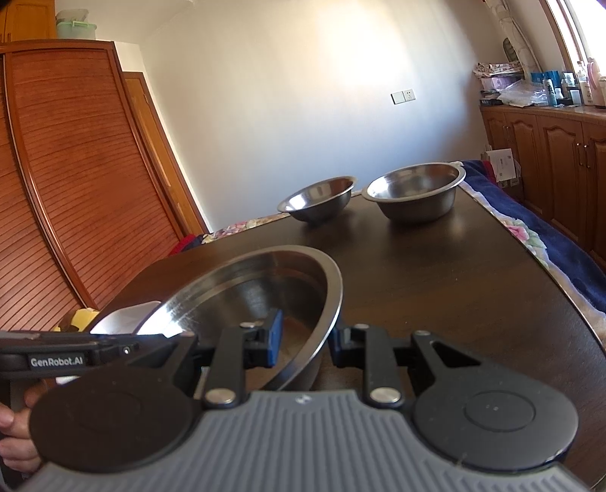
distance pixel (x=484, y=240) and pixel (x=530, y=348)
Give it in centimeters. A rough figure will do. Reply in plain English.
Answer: A string stretched from pixel (x=484, y=240) to pixel (x=530, y=348) would measure 13 centimetres.
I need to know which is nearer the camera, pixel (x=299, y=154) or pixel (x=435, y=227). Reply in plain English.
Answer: Comparing pixel (x=299, y=154) with pixel (x=435, y=227), the nearer to the camera is pixel (x=435, y=227).
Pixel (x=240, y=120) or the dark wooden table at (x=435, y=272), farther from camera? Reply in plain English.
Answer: Of the pair pixel (x=240, y=120) and the dark wooden table at (x=435, y=272), the one farther out is pixel (x=240, y=120).
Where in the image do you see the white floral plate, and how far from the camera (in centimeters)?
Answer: I don't see any white floral plate in this image.
